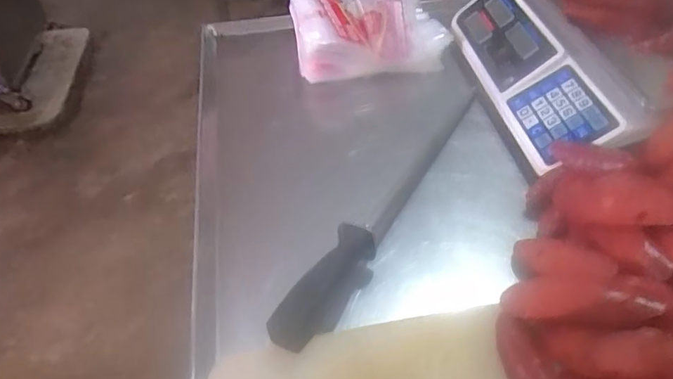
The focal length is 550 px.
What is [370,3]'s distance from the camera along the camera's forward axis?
803 mm

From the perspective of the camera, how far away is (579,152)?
52.3cm

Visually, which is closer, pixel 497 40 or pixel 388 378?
pixel 388 378

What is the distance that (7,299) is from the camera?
5.100ft

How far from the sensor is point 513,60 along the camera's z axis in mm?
666

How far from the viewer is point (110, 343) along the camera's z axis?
53.70 inches

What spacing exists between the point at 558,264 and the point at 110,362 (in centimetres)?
116.5

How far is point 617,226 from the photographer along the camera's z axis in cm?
44.3

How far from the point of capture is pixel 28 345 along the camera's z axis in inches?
55.80

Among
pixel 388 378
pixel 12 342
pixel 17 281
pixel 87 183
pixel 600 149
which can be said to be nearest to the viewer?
pixel 388 378

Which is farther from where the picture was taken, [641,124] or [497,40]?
[497,40]

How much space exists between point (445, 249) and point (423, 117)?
20.0 cm

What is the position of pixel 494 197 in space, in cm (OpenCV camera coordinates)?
(16.6, 0.9, 56.9)

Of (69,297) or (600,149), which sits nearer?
(600,149)

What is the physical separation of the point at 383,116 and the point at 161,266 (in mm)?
1030

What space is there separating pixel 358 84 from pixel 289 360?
0.41 meters

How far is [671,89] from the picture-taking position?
20.76 inches

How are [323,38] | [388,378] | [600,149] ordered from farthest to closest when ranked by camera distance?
1. [323,38]
2. [600,149]
3. [388,378]

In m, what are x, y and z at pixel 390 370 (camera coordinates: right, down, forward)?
(0.040, 0.131, 0.402)

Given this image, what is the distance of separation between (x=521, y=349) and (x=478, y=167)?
0.25m

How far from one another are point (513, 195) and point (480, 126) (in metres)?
0.12

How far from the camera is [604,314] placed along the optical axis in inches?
15.53

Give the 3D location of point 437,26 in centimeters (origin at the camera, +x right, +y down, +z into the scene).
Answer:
(14.5, -23.2, 77.6)
